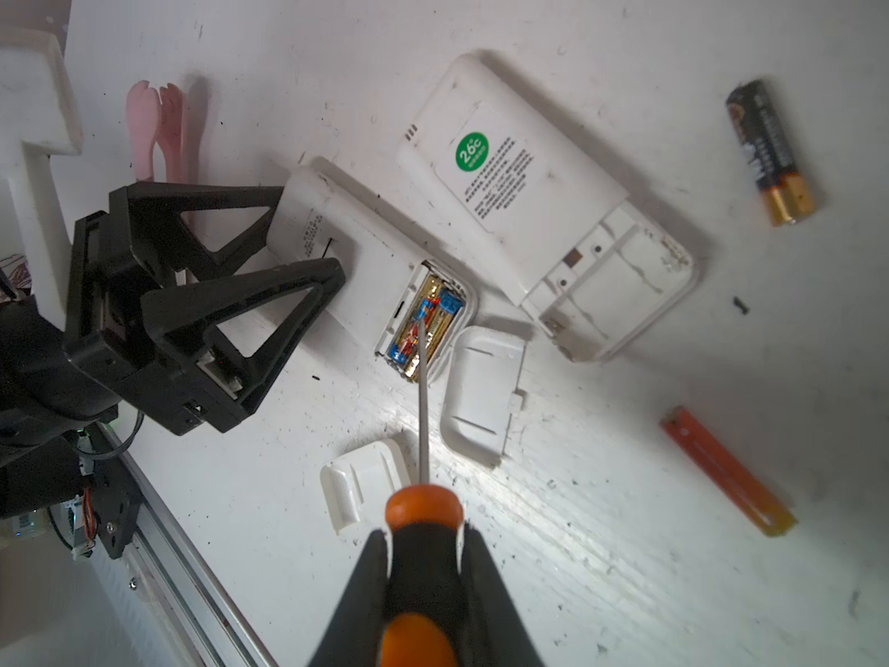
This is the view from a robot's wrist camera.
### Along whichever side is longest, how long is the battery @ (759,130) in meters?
0.043

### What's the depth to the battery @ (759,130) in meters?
0.116

